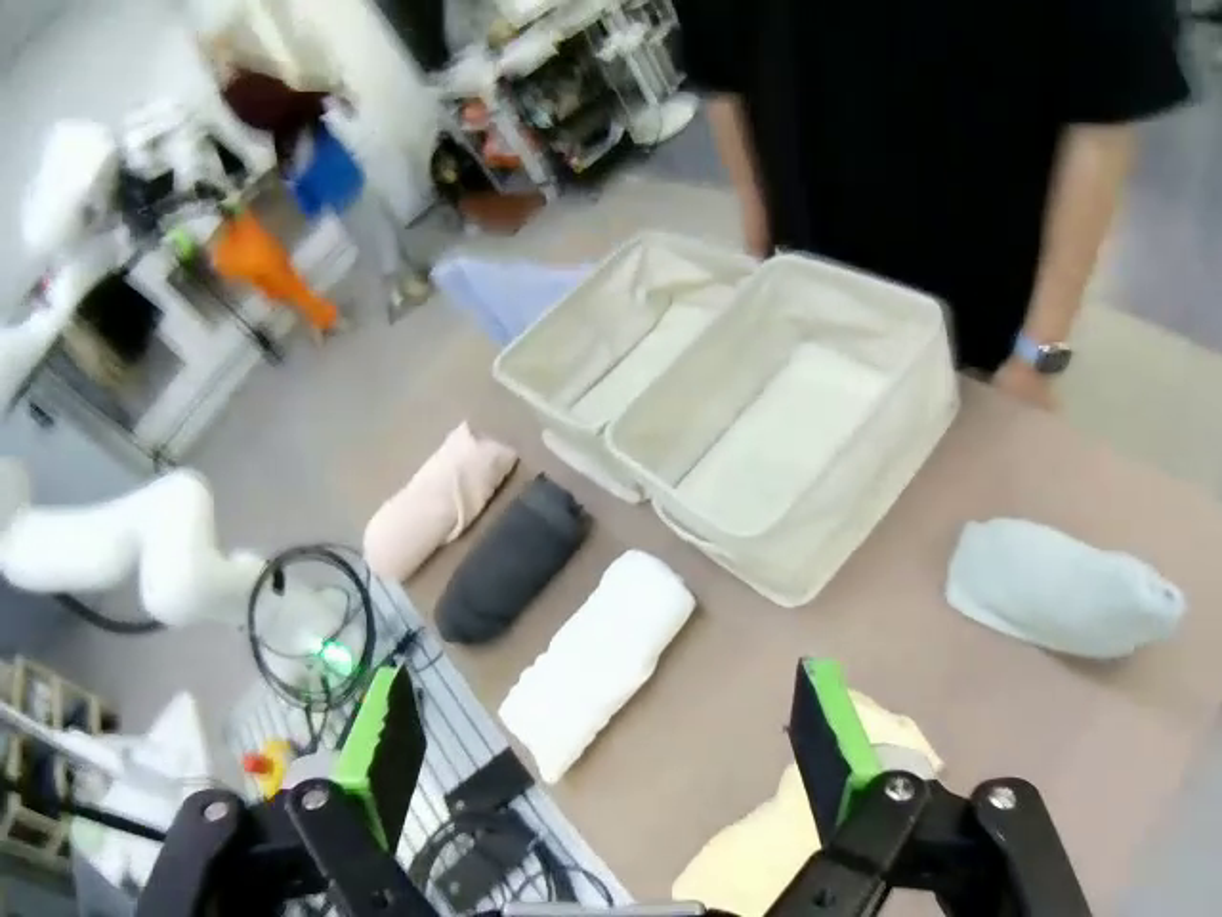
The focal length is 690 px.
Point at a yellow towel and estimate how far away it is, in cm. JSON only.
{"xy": [745, 868], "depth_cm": 44.5}
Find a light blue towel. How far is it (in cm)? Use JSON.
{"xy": [1028, 581], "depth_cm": 44.3}
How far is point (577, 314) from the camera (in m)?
0.86
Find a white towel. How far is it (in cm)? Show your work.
Position in the image: (600, 658)
Edge pixels: (526, 748), (671, 570)
Span in pixels = √((671 − 526)² + (748 − 570)²) = 230 px
True span ≈ 21.1 cm
Depth = focal length × true span / span in pixels = 690 × 21.1 / 230 = 63.3 cm
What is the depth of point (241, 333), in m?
3.96
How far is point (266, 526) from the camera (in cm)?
287.3
